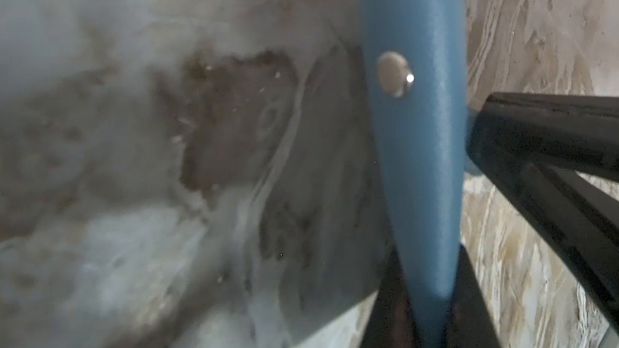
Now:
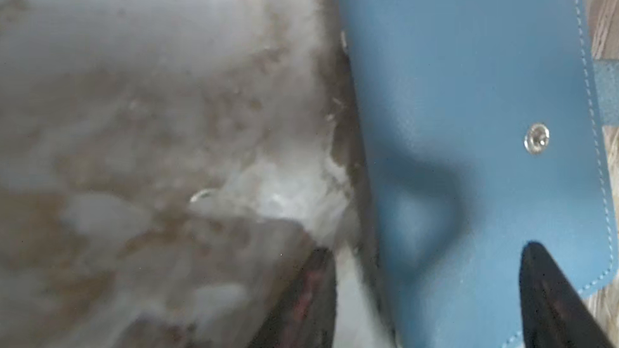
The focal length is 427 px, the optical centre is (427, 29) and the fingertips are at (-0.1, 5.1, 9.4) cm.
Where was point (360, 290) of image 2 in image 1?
[228, 321]
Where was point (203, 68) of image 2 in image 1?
out of view
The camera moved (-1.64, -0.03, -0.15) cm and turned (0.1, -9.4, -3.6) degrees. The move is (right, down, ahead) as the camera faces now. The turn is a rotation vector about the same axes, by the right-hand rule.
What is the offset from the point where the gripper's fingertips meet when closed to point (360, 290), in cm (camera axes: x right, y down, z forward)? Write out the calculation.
Match in image 1: (228, 321)
Lens distortion: small
Corrected for the turn = (228, 321) rotated by (-0.1, 9.4, 3.6) degrees = (291, 294)
Parallax in x = 291 - 360 = -69 px
Pixels from centre = 291 - 427 = -136 px
Depth = (focal length * move right - pixels from centre * move ahead) / parallax = (427 * (-1.64) - (-136) * (-0.15)) / (-69) = (-700.28 - 20.4) / (-69) = -720.68 / (-69) = 10.4 cm
Right of the camera: about -1.6 cm
Down from the camera: about 5.9 cm
Offset = (right, down, depth) - fingertips = (-1.6, 5.9, 10.4) - (-0.1, 5.1, 9.4) = (-1.5, 0.8, 1.0) cm
Would closing now pinch that exact spot? maybe
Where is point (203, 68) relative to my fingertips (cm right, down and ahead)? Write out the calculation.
Match in image 1: out of view, so can't triangulate
Depth: about 8.3 cm
Right of the camera = (x - centre x) * depth / focal length = (203 - 427) * 8.3 / 427 = -4.4 cm
Down from the camera = (y - centre y) * depth / focal length = (68 - 29) * 8.3 / 427 = 0.8 cm
Offset = (right, down, depth) - fingertips = (-4.4, 0.8, 8.3) - (-0.1, 5.1, 9.4) = (-4.3, -4.3, -1.1) cm
Would closing now pinch that exact spot? no
